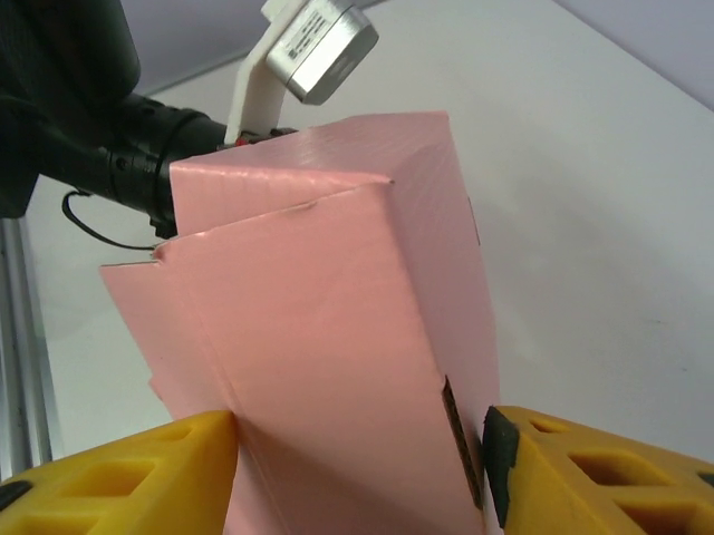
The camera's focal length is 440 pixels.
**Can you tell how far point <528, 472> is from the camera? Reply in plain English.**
From where the picture was taken, point <528, 472> is about 7.3 cm away.

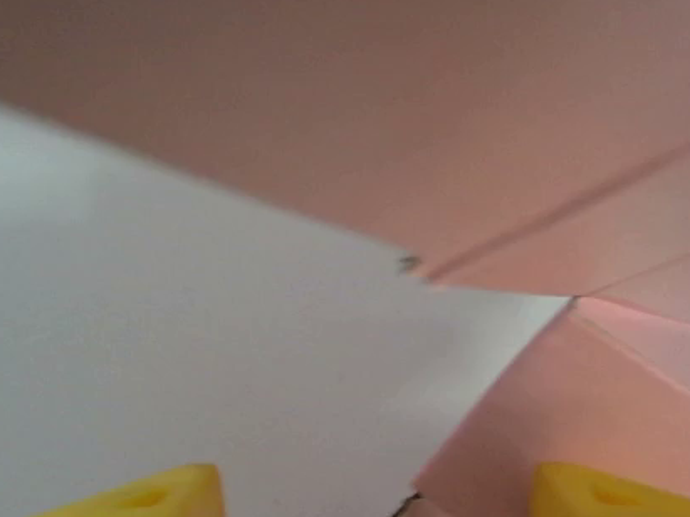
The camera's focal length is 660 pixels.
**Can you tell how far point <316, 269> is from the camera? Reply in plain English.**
From where the picture was taken, point <316, 269> is about 26.5 cm away.

